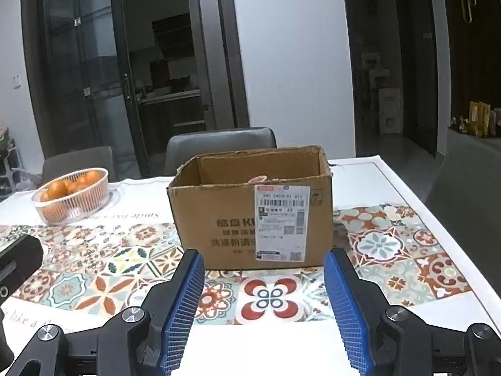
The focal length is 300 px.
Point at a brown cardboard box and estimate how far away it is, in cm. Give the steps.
Location: (218, 219)
Edge pixels: (173, 215), (332, 205)
Span in the image = √((332 − 173)² + (215 − 205)²) = 159 px
True span ≈ 22.9 cm
Distance = focal length × true span / span in the image = 300 × 22.9 / 159 = 43.2 cm
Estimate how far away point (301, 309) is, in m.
0.372
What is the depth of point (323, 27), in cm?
146.0
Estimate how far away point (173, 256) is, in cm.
52.1
